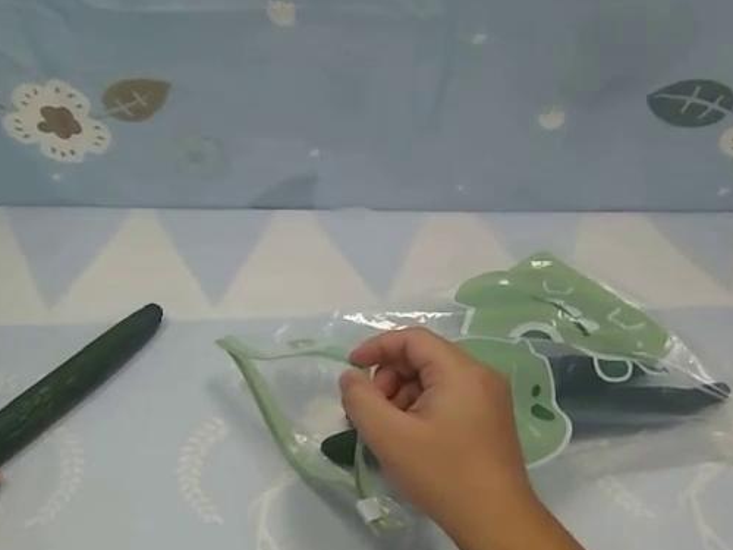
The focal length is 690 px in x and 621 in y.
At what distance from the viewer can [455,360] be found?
363 mm

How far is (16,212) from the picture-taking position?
0.682m

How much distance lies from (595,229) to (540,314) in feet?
0.529

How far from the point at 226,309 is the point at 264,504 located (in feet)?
0.677

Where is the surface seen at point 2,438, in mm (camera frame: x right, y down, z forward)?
(-270, 133, 468)

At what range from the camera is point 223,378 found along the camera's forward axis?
557 mm

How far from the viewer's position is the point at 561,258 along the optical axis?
2.162 ft

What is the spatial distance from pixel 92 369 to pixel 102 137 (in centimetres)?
25.0

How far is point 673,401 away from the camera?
56.2 centimetres

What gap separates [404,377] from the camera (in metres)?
0.403

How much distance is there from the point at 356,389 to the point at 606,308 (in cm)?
30.1

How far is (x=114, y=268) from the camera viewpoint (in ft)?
2.049

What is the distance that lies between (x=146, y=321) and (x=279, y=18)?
28.4 cm

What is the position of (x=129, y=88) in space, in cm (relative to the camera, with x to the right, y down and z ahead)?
(-20.4, -17.9, 59.9)

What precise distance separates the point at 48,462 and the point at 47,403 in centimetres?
5.0

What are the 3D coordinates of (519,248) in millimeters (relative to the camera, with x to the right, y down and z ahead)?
(135, -24, 674)

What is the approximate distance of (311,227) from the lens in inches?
27.12

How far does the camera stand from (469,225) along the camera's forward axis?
714 mm
